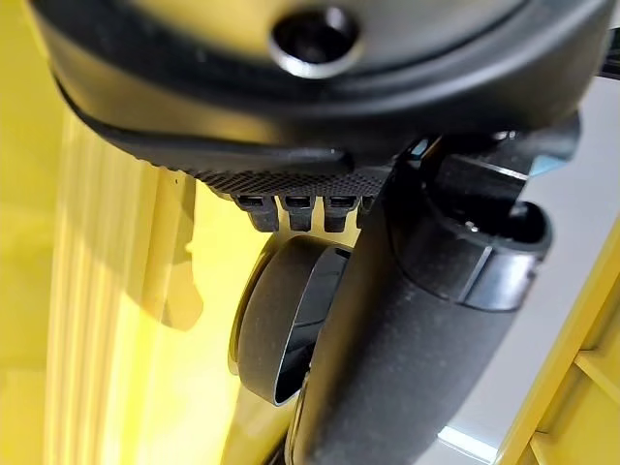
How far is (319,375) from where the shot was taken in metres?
0.074

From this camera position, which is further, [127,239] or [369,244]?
[127,239]

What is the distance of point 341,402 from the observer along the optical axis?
70mm

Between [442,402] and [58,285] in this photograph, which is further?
[58,285]

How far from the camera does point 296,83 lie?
0.047m

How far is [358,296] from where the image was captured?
66 mm

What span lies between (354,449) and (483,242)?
0.060 metres

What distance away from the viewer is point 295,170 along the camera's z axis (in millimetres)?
65

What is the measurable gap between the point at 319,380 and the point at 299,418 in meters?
0.021

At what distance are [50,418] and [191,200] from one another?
12.1cm

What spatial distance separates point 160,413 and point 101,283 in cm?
9.3

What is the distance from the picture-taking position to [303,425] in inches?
3.23

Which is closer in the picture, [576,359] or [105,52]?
[105,52]

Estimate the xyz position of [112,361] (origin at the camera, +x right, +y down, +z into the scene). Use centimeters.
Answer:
(-9.2, 5.0, 12.6)

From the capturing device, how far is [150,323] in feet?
0.447

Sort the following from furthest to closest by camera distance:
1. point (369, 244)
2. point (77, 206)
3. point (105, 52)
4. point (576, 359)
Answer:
1. point (576, 359)
2. point (77, 206)
3. point (369, 244)
4. point (105, 52)

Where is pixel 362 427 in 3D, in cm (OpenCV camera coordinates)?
(0.9, 4.4, 7.1)

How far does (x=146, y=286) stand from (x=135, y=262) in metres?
0.014

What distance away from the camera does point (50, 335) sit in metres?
0.127

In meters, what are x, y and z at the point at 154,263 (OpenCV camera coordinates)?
(-0.074, 0.008, 0.127)

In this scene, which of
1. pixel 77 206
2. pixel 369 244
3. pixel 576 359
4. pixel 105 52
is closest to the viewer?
pixel 105 52

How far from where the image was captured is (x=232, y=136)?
0.180 ft
